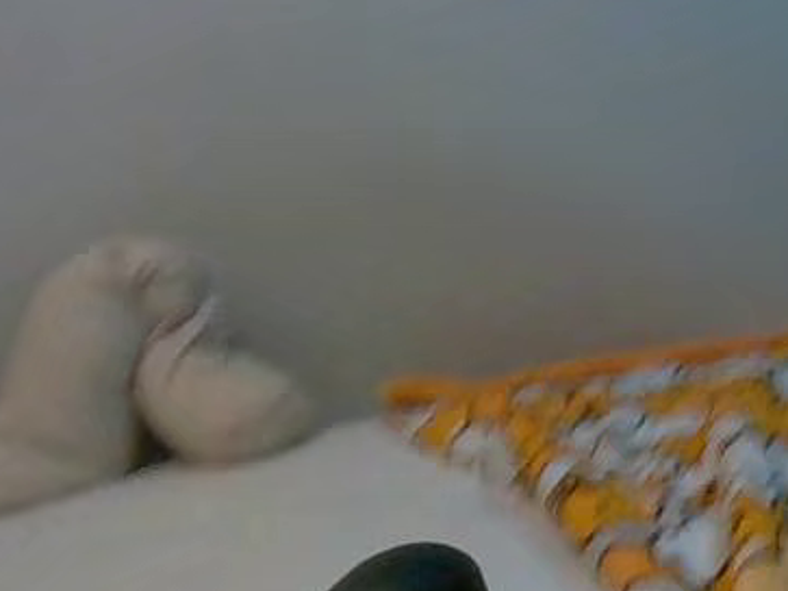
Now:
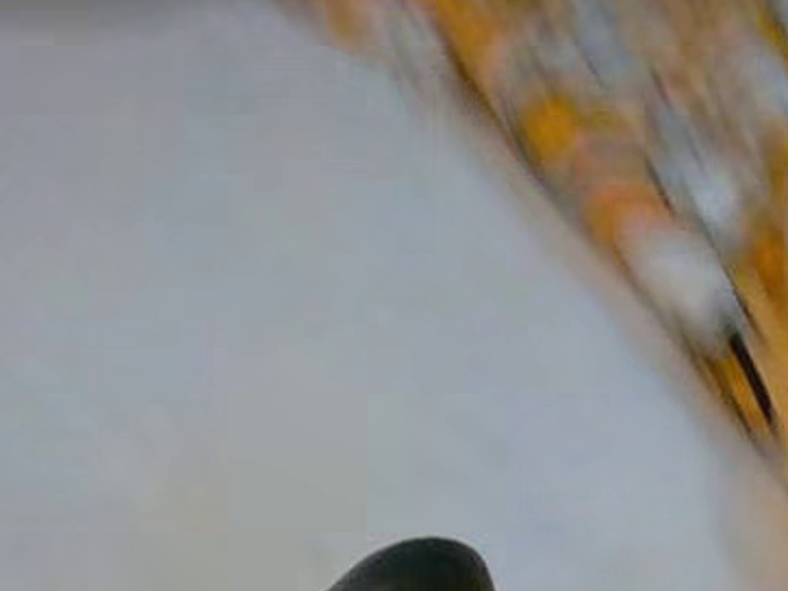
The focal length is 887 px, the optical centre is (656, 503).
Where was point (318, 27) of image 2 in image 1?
[431, 453]
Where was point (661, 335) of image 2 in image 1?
out of view
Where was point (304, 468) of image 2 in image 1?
out of view
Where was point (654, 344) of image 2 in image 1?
out of view
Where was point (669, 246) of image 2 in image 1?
out of view
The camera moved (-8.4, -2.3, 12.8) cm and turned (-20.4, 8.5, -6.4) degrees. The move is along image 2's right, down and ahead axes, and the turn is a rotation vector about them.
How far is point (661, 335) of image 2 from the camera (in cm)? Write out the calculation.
Same point in image 1: out of view, so can't triangulate
Estimated depth ≈ 40.9 cm
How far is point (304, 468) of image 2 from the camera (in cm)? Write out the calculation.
Same point in image 1: out of view, so can't triangulate
Estimated depth ≈ 33.4 cm
